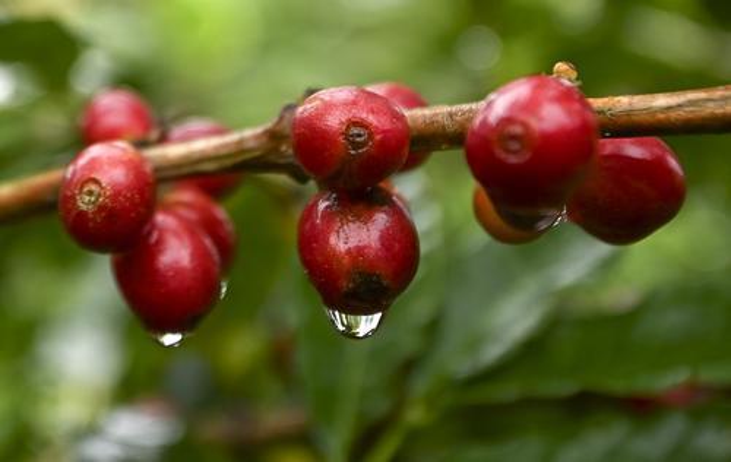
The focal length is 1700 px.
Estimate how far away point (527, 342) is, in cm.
26.0
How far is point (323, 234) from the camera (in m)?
0.19
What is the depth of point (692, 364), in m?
0.25
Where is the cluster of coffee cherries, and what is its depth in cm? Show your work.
Position in the image: (357, 196)
Opposite edges: (63, 222), (677, 161)
Size in pixels = √((677 - 63)² + (222 - 161)²) = 617 px
Physical size ≈ 6.8 cm
Depth = focal length × physical size / size in pixels = 1700 × 6.8 / 617 = 18.7 cm
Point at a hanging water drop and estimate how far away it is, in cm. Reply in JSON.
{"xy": [354, 323], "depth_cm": 20.0}
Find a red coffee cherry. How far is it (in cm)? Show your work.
Position in the image: (532, 145)
Opposite edges: (503, 215), (559, 79)
Size in pixels = √((559 - 503)² + (215 - 79)²) = 147 px
Physical size ≈ 1.4 cm
Depth = focal length × physical size / size in pixels = 1700 × 1.4 / 147 = 16.2 cm
